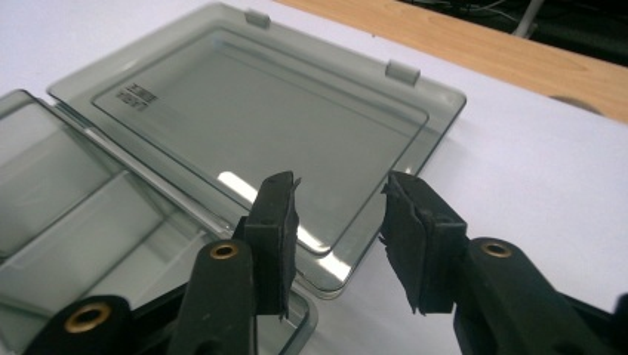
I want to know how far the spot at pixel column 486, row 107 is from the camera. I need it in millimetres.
Maybe 210mm.
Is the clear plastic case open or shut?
Open
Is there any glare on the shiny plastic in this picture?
Yes, bright reflections
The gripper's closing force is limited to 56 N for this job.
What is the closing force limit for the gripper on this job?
The closing force limit is 56 N.
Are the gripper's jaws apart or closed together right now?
Open, with a gap between them
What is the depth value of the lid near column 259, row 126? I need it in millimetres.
About 208mm from the camera.
